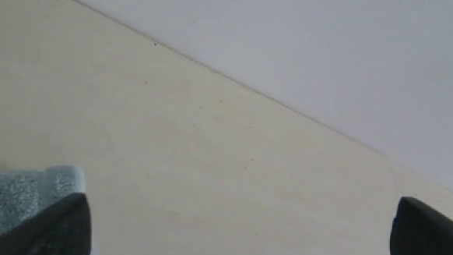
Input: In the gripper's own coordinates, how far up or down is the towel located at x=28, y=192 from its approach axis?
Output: 46 mm down.
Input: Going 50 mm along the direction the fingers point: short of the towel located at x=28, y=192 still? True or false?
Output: True.
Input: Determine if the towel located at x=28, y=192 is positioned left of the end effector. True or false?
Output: True.
